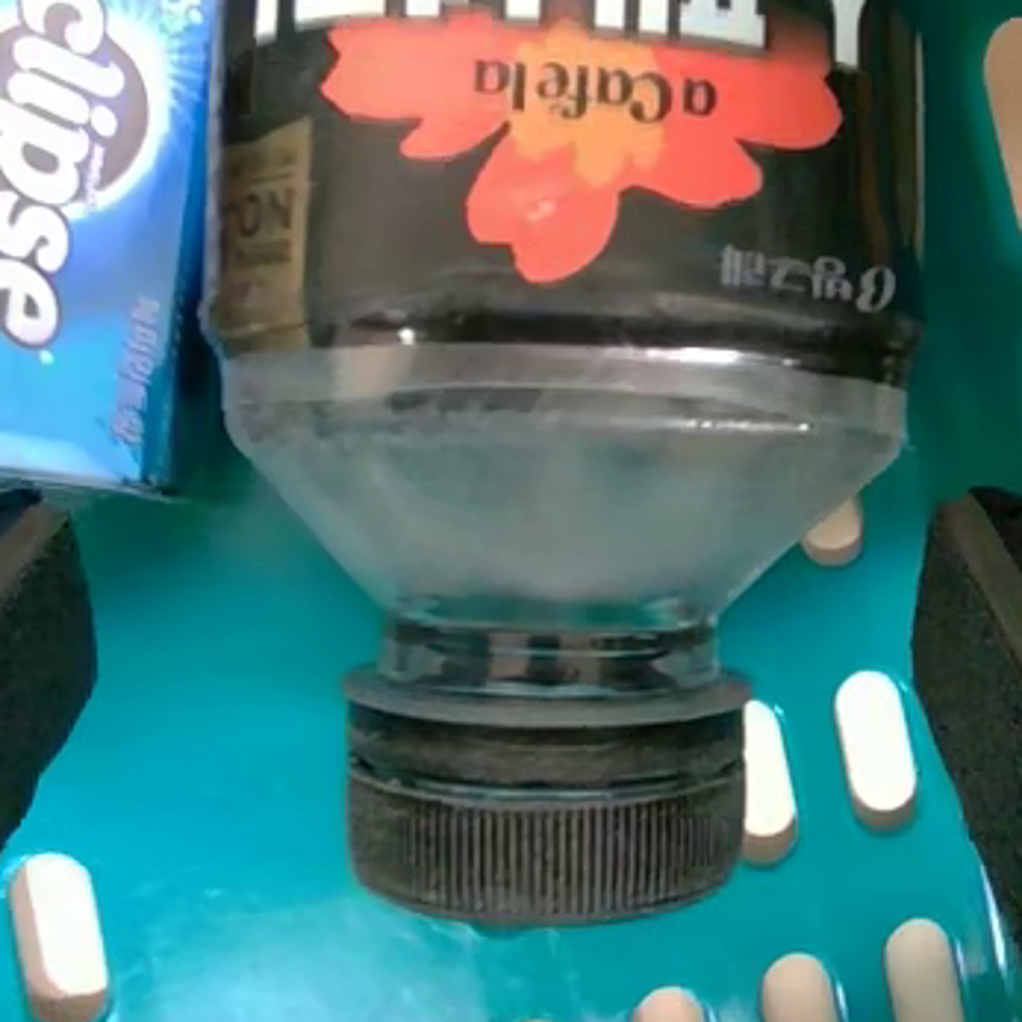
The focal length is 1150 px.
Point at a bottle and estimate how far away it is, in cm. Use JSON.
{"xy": [564, 322], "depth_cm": 8.7}
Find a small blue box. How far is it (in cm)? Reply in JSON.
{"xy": [39, 163], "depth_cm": 12.4}
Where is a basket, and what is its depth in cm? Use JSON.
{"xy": [169, 973], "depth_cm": 14.4}
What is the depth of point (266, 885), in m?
0.146
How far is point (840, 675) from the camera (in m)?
0.157
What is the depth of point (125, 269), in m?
0.125
